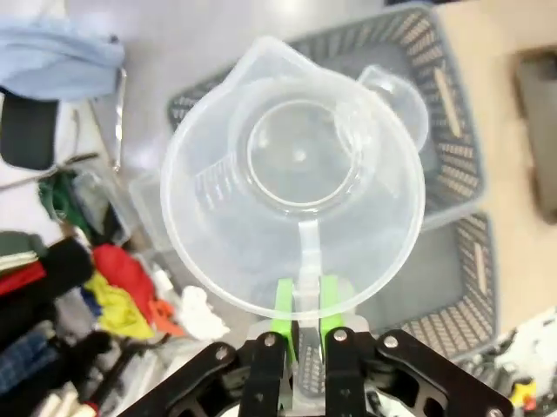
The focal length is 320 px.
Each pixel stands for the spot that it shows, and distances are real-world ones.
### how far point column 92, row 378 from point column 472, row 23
291 cm

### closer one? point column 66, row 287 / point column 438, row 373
point column 438, row 373

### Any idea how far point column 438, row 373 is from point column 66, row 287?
139 cm

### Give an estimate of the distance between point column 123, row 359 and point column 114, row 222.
80 cm

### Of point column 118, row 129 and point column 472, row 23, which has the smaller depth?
point column 472, row 23

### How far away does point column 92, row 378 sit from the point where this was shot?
198 cm

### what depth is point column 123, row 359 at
151 cm

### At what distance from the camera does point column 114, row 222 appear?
139 cm

